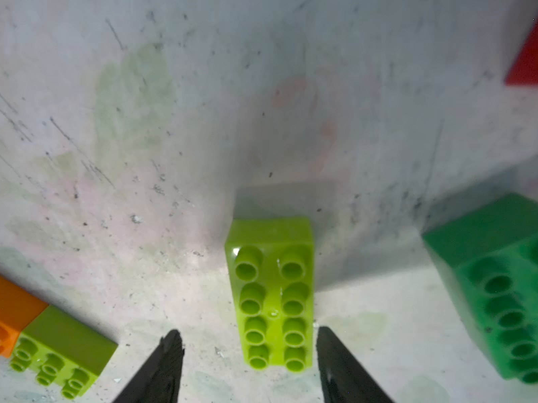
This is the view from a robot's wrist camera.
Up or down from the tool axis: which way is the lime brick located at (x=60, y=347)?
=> down
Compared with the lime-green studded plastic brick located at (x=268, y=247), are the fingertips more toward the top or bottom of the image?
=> bottom
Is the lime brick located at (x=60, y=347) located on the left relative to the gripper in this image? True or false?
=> true
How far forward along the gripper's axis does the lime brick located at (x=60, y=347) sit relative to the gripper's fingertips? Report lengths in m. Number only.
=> 0.019
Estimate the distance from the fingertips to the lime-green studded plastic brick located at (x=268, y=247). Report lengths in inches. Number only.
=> 1.6
